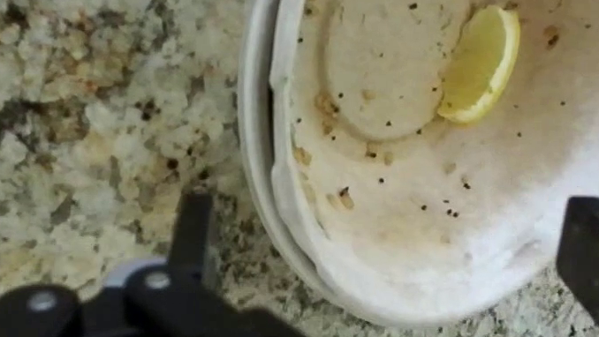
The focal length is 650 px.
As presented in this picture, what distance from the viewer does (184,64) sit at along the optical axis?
0.24 meters

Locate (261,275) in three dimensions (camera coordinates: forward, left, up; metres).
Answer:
(0.287, 0.017, -0.048)

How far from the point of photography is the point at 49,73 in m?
0.21

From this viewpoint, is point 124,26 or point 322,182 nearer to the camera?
point 124,26

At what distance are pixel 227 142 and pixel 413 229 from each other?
10.1 cm

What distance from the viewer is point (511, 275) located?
300 millimetres

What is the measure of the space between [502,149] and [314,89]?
11.2 centimetres

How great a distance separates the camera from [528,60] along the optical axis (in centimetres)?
31.9

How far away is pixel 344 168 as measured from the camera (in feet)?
0.94

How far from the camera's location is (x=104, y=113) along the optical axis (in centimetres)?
22.6

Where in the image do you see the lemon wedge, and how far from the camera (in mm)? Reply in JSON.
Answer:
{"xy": [482, 65], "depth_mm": 300}

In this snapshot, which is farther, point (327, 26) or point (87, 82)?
point (327, 26)

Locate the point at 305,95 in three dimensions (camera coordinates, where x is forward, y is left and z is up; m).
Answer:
(0.265, -0.002, 0.030)

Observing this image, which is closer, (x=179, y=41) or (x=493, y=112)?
(x=179, y=41)

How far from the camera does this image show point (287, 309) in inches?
11.87

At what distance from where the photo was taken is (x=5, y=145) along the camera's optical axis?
0.21m

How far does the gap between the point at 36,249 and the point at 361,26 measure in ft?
0.51

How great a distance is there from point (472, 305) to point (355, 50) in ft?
0.40
